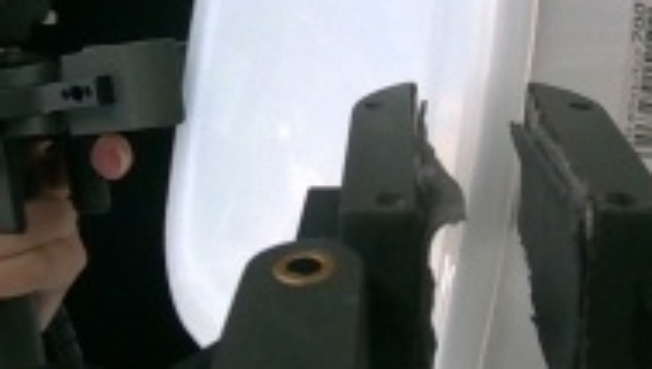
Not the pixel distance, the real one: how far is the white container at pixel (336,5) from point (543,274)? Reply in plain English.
Just about 87 mm.
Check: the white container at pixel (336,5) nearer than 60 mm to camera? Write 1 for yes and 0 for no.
0
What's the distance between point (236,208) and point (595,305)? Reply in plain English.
approx 135 mm
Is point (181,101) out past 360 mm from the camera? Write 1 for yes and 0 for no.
0
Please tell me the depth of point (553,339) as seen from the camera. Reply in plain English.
82 mm or so.
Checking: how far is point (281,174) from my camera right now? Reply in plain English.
Maybe 183 mm.
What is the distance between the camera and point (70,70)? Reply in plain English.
The depth is 219 mm.
